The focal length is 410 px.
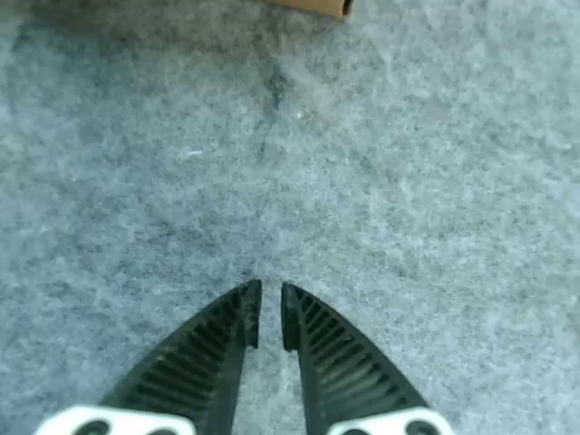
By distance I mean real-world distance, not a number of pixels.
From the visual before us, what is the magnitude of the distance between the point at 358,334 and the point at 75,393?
0.091 meters

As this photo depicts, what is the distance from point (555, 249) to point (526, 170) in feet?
0.096

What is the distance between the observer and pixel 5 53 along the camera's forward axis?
0.449ft

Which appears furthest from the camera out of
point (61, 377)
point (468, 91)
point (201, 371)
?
point (468, 91)

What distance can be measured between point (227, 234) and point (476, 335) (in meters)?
0.090

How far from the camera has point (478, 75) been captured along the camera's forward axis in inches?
5.85

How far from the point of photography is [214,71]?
14.2cm

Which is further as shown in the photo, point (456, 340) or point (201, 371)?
point (456, 340)

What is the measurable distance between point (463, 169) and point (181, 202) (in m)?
0.098

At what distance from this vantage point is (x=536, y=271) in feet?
0.465

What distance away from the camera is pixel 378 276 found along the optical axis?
5.42 inches

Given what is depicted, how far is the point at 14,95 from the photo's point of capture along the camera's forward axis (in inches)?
5.34

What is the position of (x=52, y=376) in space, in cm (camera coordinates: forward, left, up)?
(12.6, 7.6, -4.9)

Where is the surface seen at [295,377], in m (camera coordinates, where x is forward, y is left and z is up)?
(0.132, 0.001, -0.051)

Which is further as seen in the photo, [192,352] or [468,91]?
[468,91]

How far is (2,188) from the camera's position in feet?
0.431

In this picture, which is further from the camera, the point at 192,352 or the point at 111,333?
the point at 111,333

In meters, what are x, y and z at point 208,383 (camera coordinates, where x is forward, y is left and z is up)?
(0.086, 0.019, -0.035)

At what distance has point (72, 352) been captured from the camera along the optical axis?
127mm

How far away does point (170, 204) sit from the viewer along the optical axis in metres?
0.135

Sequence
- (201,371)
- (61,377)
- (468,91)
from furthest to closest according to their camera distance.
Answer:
(468,91) > (61,377) > (201,371)

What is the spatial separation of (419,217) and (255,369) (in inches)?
2.93

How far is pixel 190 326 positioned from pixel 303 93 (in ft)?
0.285
